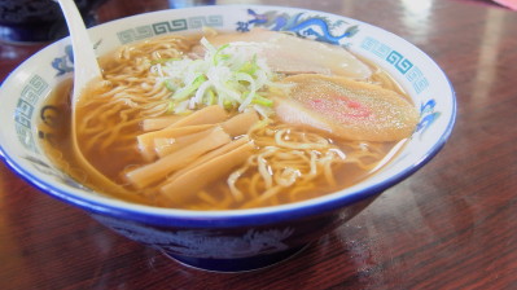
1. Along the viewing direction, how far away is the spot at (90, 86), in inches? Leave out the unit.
16.6
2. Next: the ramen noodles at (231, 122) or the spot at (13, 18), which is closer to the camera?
ramen noodles at (231, 122)
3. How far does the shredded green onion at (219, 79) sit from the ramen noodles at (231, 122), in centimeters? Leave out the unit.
2.8
